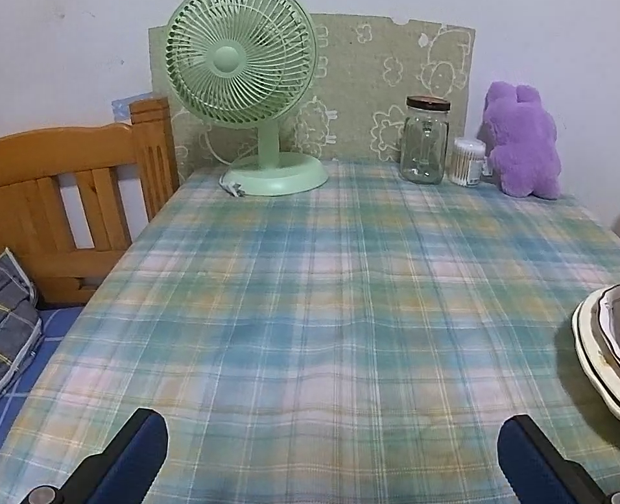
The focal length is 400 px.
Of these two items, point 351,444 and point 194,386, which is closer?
point 351,444

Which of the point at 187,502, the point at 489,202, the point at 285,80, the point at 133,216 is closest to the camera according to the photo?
the point at 187,502

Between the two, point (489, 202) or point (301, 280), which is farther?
point (489, 202)

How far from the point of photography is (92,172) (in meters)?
0.739

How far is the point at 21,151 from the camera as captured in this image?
704 millimetres

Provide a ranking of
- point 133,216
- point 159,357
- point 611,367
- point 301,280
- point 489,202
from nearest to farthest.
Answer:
point 611,367 → point 159,357 → point 301,280 → point 489,202 → point 133,216

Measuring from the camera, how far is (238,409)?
0.257 meters

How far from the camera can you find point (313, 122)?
0.719 meters

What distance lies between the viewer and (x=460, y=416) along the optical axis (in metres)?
0.245

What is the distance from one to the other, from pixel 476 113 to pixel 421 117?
0.596 ft

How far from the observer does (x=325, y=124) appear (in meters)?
0.721

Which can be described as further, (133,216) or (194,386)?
(133,216)

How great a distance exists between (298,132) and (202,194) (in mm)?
232

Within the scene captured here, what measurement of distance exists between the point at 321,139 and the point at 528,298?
19.48 inches

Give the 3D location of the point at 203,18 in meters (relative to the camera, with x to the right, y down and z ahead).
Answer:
(-0.139, -0.304, 0.439)

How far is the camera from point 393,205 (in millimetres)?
558

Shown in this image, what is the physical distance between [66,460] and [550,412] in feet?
1.155

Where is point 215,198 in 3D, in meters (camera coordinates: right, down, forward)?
(-0.143, -0.082, 0.590)

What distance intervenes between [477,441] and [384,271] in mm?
213

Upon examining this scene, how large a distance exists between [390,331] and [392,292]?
60 millimetres

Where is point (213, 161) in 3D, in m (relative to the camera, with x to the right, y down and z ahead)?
(-0.190, -0.180, 0.760)

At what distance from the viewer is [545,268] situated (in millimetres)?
414

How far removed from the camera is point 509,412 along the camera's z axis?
0.800 ft
